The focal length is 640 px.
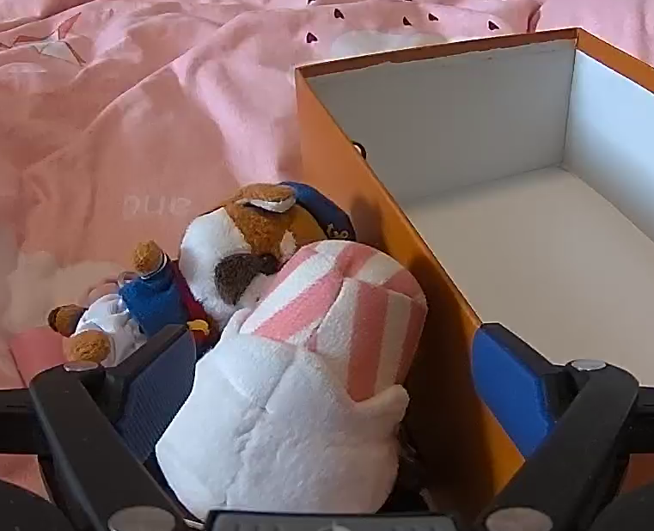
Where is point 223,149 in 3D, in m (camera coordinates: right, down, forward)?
(-0.078, -0.085, 0.468)

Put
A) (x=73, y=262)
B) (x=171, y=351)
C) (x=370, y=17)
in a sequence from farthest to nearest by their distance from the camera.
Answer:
(x=370, y=17) > (x=73, y=262) > (x=171, y=351)

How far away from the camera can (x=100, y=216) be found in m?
0.40

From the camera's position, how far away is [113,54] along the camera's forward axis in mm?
549

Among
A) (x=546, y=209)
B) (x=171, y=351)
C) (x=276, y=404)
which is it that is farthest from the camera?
(x=546, y=209)

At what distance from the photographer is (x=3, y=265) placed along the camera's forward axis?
33.9 cm

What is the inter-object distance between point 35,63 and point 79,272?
259 mm

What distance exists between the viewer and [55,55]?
1.847ft

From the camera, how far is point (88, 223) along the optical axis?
39.9 centimetres

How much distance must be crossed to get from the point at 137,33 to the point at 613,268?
478 millimetres

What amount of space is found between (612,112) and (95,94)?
0.41 m

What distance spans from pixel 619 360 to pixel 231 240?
22.7 cm

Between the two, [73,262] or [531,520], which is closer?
[531,520]

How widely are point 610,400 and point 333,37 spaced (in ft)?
1.74

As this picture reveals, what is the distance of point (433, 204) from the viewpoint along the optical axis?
447 mm

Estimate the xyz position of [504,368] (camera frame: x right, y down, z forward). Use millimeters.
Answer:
(35, 21, 122)

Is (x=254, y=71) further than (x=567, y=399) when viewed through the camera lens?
Yes

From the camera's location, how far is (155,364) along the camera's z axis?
0.12 m

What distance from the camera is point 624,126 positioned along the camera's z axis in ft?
1.30

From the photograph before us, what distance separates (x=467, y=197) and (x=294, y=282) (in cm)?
27.7

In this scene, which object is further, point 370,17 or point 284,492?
point 370,17

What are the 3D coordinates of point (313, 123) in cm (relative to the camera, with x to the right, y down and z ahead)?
(-0.8, -8.0, 35.6)

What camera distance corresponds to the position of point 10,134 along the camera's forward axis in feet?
1.37
